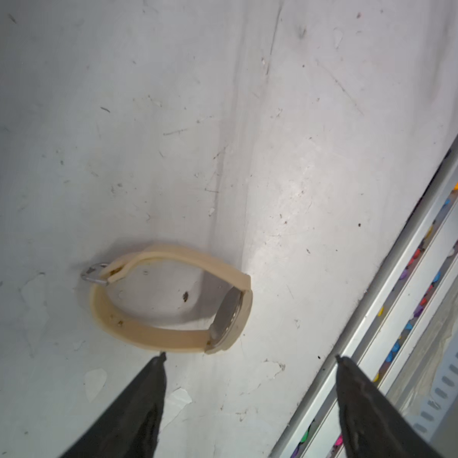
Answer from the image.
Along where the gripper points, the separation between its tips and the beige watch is 3 cm.
